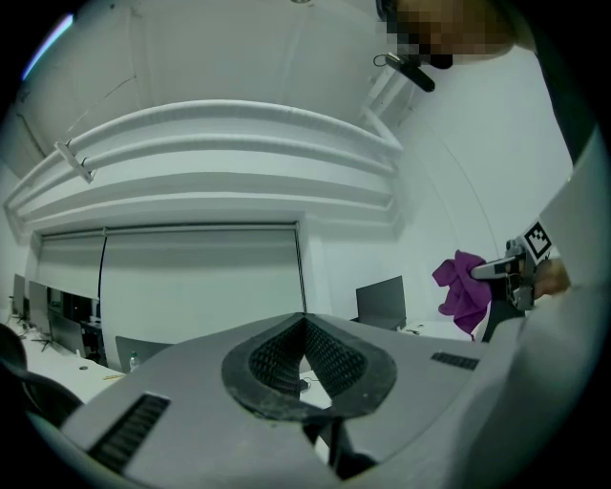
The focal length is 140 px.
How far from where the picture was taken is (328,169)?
113.9 cm

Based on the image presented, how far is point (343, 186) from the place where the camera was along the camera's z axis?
115.1 cm

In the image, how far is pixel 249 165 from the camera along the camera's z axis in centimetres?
89.9

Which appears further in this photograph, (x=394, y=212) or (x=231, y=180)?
(x=394, y=212)

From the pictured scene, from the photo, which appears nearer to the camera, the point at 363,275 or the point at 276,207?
the point at 276,207

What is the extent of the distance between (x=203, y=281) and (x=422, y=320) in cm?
183.8

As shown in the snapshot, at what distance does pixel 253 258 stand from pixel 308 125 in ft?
3.002

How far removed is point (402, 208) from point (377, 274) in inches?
30.16

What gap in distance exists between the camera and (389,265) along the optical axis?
1.203 m

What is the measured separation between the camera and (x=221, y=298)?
0.858 meters

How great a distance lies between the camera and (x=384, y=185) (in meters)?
1.364

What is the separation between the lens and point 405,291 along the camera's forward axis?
1.229 meters

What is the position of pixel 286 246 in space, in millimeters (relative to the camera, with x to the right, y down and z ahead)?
(-144, 35, 1140)

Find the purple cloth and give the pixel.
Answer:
(464, 291)

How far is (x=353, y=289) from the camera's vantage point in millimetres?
1001

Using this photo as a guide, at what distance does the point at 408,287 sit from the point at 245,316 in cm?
146.1

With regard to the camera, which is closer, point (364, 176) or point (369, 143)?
point (369, 143)

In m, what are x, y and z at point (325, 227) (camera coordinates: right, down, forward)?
(0.154, -0.113, 1.090)
